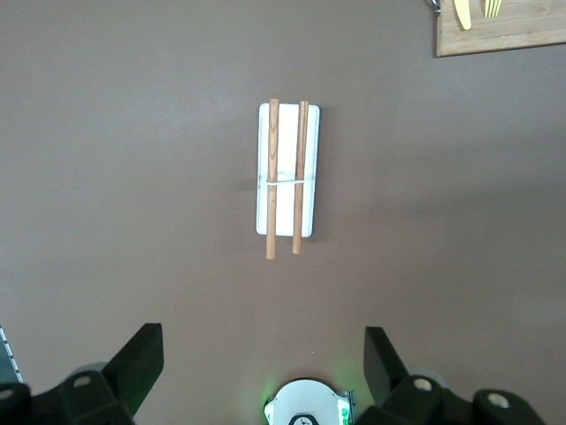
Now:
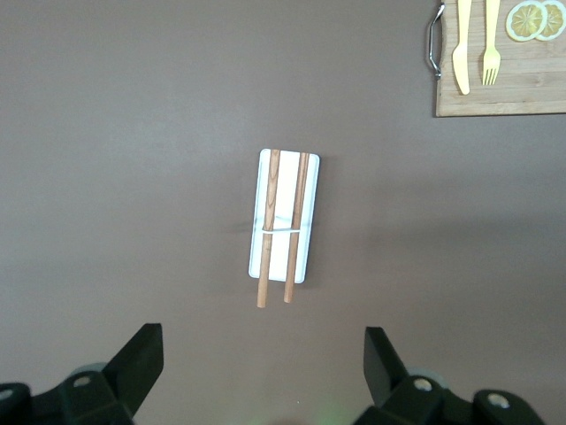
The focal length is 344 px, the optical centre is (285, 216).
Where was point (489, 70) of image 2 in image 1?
[492, 1]
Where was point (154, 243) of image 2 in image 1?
[161, 207]
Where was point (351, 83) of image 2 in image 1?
[347, 28]
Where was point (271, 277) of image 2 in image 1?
[278, 232]
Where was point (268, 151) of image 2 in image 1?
[267, 105]
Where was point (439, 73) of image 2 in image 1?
[438, 9]
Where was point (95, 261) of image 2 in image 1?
[106, 229]
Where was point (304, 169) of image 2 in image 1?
[304, 118]
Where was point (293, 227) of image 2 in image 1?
[296, 178]
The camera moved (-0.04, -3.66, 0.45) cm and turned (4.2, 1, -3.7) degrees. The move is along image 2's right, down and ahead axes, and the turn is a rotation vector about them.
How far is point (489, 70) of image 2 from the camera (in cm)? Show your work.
In image 1: (492, 1)
Lens distortion: small
Without the rotation = (492, 1) rotated by (-4.2, -1, 3.7) degrees = (488, 49)
Disparity in y = 49 − 70 = -21 px
Pixels from centre = 49 − 216 = -167 px
Depth = (focal length × move down − pixels from centre × move ahead) / disparity = (344 × (-3.66) − (-167) × 0.45) / (-21) = (-1259.04 − (-75.15)) / (-21) = -1183.89 / (-21) = 56.4 cm
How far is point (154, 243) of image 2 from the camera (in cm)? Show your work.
In image 1: (161, 207)
Lens distortion: small
Without the rotation = (161, 207) rotated by (-4.2, -1, 3.7) degrees = (154, 224)
Disparity in y = 224 − 243 = -19 px
Pixels from centre = 224 − 216 = 8 px
Depth = (focal length × move down − pixels from centre × move ahead) / disparity = (344 × (-3.66) − 8 × 0.45) / (-19) = (-1259.04 − 3.6) / (-19) = -1262.64 / (-19) = 66.5 cm
